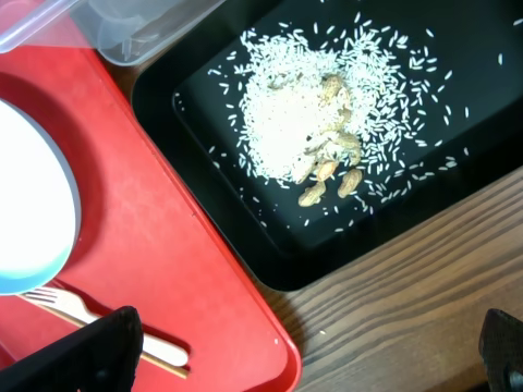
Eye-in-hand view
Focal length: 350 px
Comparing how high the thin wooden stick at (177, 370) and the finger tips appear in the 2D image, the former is lower.
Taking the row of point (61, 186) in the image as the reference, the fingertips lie below it.
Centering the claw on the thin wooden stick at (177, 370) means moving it 13.1 cm left and 22.6 cm down.
